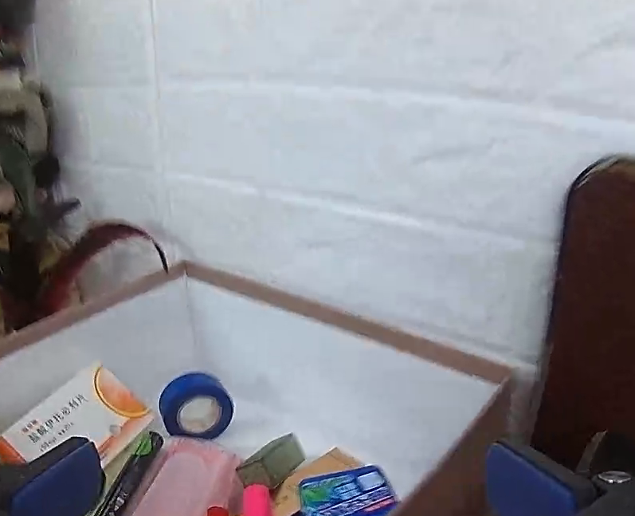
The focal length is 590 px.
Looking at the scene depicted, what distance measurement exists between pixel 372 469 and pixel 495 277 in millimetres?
139

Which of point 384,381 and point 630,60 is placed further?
point 384,381

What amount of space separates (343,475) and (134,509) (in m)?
0.138

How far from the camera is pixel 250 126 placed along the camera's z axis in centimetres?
41.7

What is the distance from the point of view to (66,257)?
0.497 meters

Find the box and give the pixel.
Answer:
(441, 460)

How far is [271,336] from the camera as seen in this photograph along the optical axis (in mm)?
465

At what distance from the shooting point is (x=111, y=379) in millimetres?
439

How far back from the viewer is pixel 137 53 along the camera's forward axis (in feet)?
1.510

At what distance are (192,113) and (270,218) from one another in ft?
0.345

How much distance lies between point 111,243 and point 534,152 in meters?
0.363

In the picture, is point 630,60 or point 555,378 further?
point 555,378

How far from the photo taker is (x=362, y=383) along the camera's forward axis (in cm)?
41.6

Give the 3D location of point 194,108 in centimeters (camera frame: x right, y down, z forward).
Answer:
(-9.3, -11.6, 44.3)

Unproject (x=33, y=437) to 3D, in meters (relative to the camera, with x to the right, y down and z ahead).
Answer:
(-0.197, 0.122, 0.365)

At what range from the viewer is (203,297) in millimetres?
504

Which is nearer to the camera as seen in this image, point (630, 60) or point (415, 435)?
point (630, 60)

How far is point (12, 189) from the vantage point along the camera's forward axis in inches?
20.79
